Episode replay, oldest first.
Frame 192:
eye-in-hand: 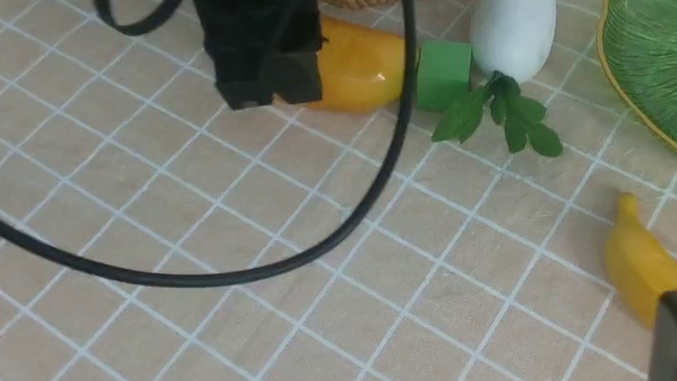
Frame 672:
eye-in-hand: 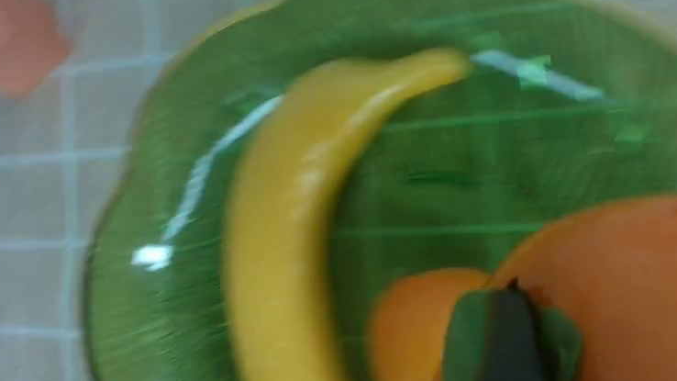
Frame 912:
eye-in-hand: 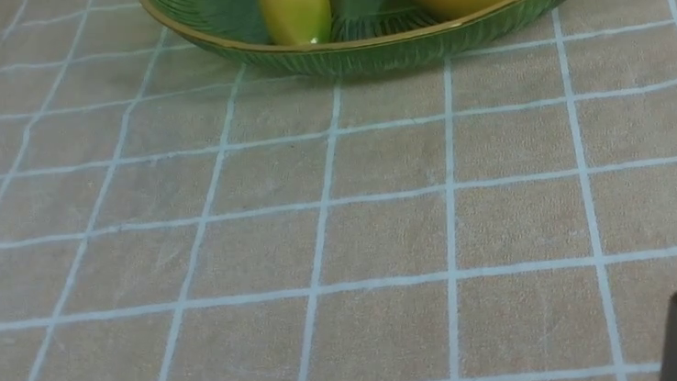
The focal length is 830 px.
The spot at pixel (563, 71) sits 13 inches from the camera.
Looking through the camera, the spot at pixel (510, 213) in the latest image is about 11 inches away.
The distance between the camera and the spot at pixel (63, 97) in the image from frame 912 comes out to 16 inches.
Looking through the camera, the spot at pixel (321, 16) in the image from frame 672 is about 12 inches away.
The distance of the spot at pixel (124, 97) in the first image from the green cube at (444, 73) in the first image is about 9 inches.
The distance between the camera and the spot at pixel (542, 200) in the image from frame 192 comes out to 21 inches.
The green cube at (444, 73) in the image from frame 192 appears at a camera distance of 22 inches.
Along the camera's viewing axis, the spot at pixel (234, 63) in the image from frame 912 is 16 inches out.
